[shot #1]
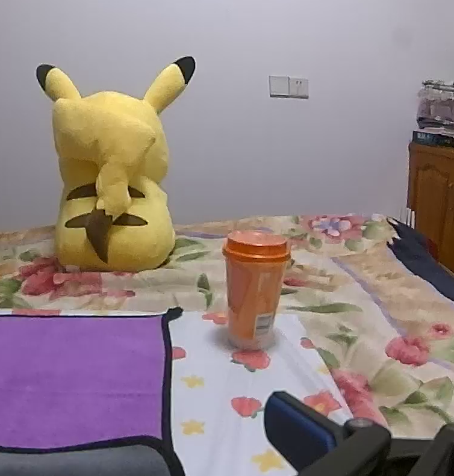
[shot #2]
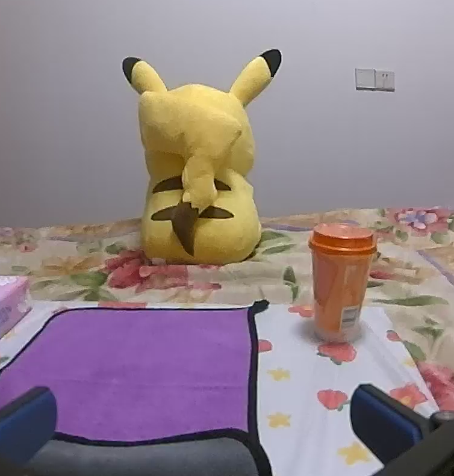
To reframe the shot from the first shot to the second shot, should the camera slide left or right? left
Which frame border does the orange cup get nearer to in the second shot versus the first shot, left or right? right
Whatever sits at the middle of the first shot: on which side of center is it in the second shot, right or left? right
